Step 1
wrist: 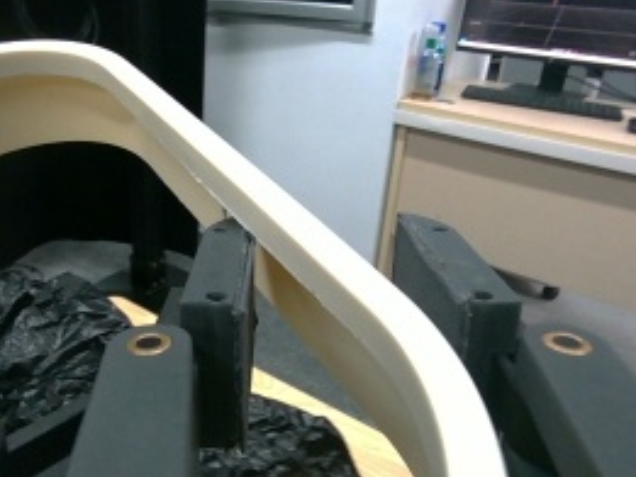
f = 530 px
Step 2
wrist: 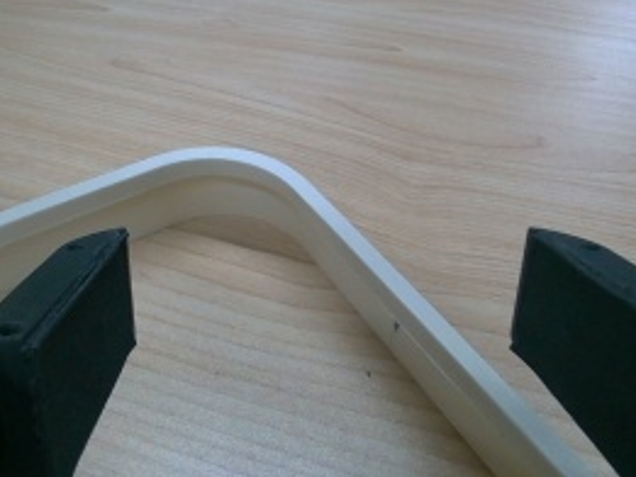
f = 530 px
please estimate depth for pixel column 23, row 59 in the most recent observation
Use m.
0.27 m
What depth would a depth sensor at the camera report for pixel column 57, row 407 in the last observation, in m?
0.07 m
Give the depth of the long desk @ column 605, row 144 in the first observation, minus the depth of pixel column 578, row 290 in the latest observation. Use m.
1.21 m
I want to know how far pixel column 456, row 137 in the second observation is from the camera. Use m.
0.24 m
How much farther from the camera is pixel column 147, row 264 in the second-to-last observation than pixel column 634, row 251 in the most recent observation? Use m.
1.61 m
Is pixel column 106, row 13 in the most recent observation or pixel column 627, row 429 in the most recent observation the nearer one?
pixel column 627, row 429 in the most recent observation
